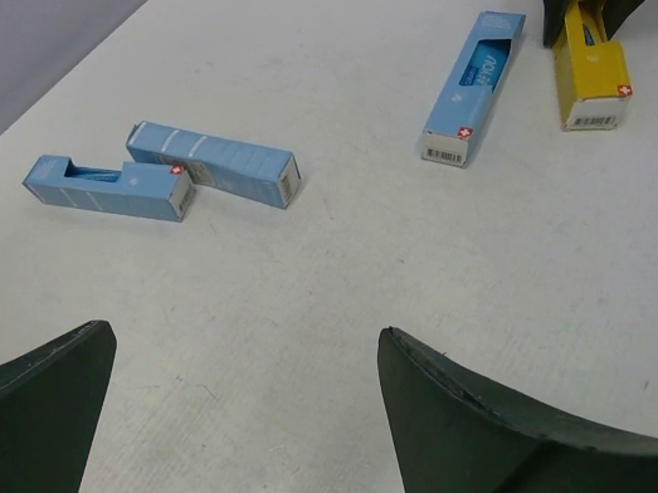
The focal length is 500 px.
A grasp on the light blue carton at pixel (139, 190) requires a jaw opening of about 3.9 centimetres.
